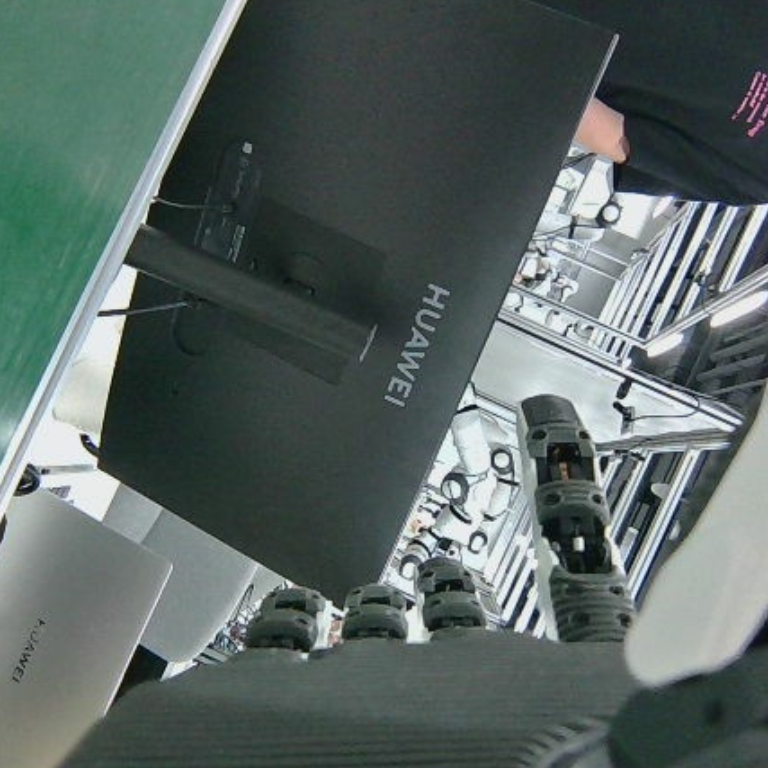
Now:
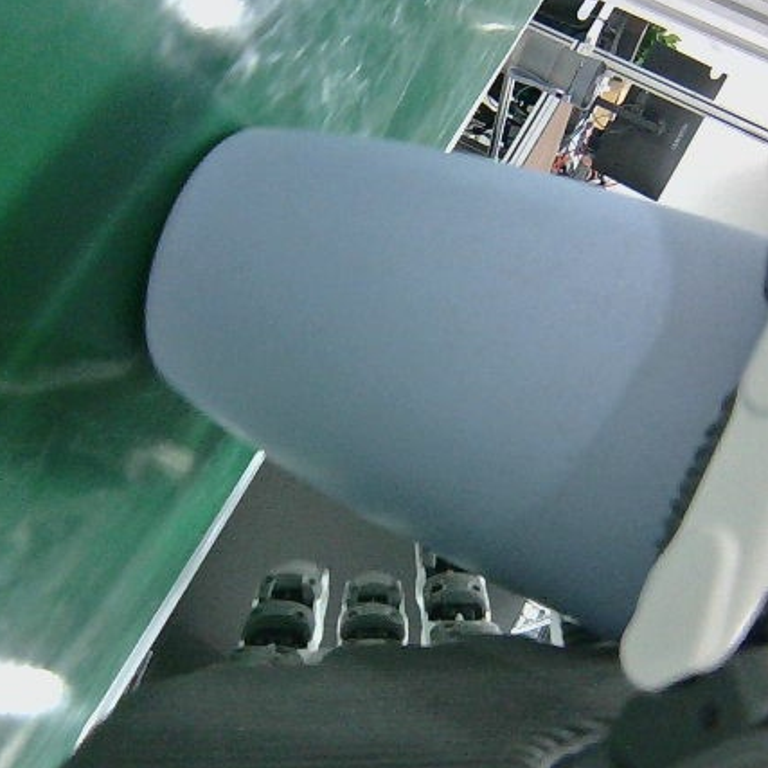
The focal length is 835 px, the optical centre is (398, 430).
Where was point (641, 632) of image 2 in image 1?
on the gripper
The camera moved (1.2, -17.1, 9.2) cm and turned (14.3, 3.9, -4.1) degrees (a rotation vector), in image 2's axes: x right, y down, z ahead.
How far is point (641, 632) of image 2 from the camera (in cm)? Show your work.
In image 1: it moves with the camera, so can't triangulate
Depth by eye ≈ 8.2 cm
